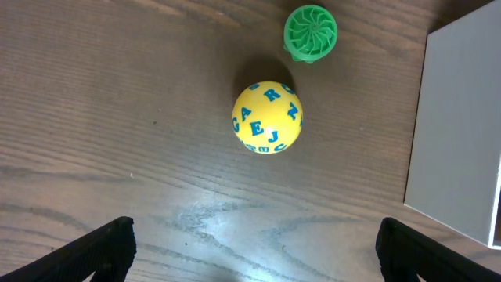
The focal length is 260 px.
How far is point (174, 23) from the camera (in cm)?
26.4
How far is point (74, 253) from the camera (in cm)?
6.6
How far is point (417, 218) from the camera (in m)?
0.281
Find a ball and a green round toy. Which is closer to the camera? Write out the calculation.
Ball: at (267, 117), depth ≈ 20.8 cm
Green round toy: at (310, 32), depth ≈ 24.2 cm
Compare the depths: 20.8 < 24.2
Closer: ball
